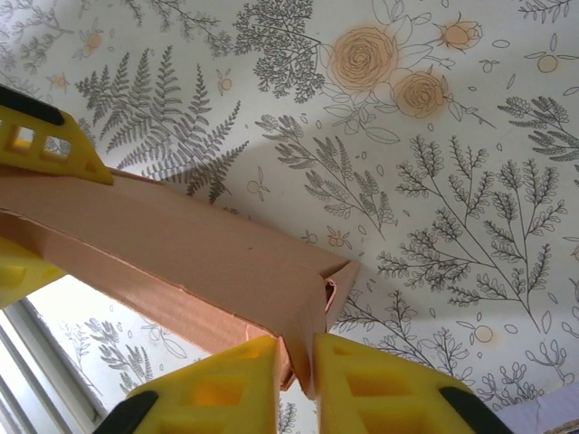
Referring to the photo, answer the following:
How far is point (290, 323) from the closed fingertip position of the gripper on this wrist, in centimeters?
0.7

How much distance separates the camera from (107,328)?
26.6 cm

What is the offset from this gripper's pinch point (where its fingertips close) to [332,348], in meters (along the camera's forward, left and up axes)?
(-0.013, -0.008, 0.006)

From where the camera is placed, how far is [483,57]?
0.194 metres

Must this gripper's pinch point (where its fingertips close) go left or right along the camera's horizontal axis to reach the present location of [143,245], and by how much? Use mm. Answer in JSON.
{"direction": "left", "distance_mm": 47}

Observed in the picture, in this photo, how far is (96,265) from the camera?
0.136 m

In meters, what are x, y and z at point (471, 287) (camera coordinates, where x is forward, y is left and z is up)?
(0.194, -0.099, -0.039)

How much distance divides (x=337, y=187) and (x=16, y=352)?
30.0 cm

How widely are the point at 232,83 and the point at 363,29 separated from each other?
0.091m

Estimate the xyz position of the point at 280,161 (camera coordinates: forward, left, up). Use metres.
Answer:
(0.228, 0.007, 0.036)

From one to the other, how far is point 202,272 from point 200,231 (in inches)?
0.99

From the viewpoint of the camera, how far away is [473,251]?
19.4 cm

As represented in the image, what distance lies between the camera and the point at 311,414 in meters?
0.219

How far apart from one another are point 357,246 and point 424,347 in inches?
2.70

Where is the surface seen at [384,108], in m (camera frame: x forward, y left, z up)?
(0.209, -0.055, 0.065)

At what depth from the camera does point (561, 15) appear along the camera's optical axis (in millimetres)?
184

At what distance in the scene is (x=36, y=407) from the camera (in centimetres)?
28.5

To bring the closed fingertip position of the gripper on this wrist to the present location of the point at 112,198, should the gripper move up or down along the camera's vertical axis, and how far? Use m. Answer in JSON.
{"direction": "up", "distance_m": 0.043}

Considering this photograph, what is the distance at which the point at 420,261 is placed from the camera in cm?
20.2

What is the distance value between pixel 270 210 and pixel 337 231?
46 mm

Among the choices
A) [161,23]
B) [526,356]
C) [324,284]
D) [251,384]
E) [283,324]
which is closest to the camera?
[251,384]

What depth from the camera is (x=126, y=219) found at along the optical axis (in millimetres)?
122

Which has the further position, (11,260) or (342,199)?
(342,199)

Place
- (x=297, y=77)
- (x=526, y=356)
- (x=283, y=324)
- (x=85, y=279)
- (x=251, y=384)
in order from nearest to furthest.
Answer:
(x=251, y=384) → (x=283, y=324) → (x=85, y=279) → (x=526, y=356) → (x=297, y=77)

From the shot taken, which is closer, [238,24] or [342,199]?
[342,199]

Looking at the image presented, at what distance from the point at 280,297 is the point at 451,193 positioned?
0.138 meters
